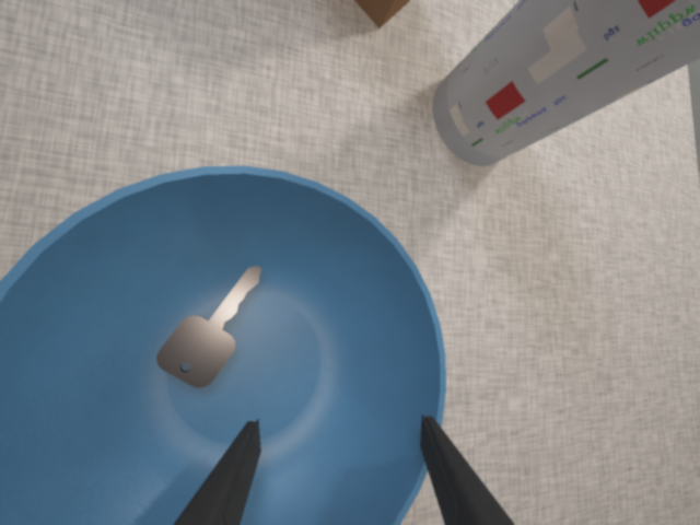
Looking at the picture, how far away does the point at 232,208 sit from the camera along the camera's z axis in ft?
0.430

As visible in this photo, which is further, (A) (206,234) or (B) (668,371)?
(B) (668,371)

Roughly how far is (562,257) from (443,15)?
0.184m

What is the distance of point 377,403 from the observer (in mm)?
152

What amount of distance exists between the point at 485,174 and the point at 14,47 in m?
0.242

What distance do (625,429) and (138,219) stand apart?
0.326 metres

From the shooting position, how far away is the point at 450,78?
0.191m

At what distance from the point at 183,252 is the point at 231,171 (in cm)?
4.2

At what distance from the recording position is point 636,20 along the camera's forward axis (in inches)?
4.32

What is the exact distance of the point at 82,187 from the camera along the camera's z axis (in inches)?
5.37

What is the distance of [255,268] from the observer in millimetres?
148

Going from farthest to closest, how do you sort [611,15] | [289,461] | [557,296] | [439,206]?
[557,296]
[439,206]
[289,461]
[611,15]

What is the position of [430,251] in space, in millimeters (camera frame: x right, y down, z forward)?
(48, -7, 192)

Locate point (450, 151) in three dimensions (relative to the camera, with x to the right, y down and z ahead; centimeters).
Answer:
(6.3, -7.0, 20.5)

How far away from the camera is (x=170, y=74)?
0.153 meters

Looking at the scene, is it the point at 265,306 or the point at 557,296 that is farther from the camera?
the point at 557,296

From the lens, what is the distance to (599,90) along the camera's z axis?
0.135 metres
